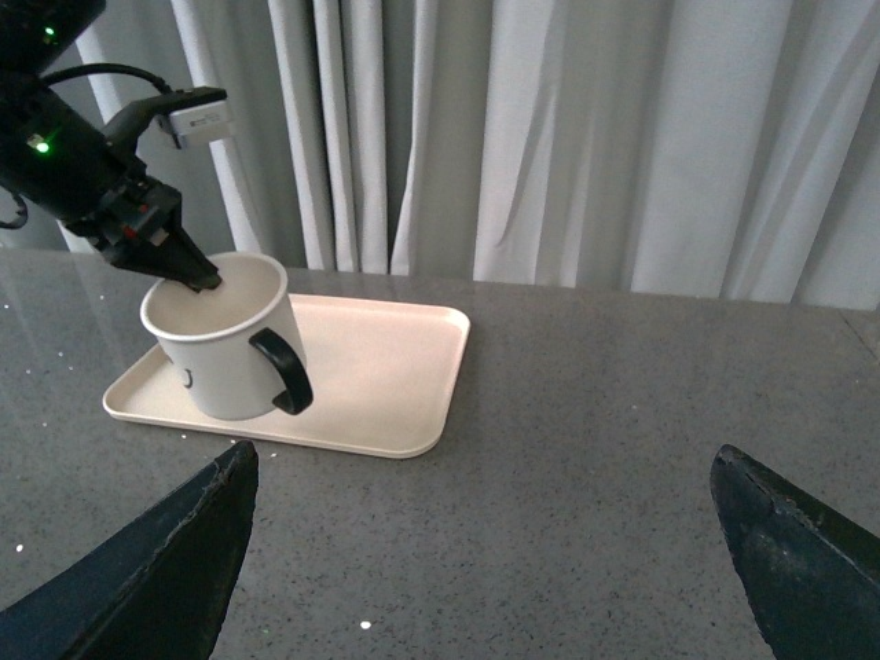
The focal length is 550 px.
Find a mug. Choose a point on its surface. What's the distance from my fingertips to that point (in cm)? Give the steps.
Where the fingertips would meet: pixel (483, 459), depth ~ 10.0 cm
Mug: pixel (230, 340), depth ~ 38.7 cm
Forward = object depth - fingertip depth = 38.7 - 10.0 = 28.7 cm
Right of the fingertips ~ -15.7 cm
Down from the fingertips ~ -2.0 cm
Straight-line distance = sqrt(forward**2 + right**2 + down**2) = sqrt(28.7**2 + (-15.7)**2 + (-2.0)**2) = 32.8 cm
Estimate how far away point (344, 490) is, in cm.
40.8
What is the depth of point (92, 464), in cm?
43.1
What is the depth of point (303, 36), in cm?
56.7
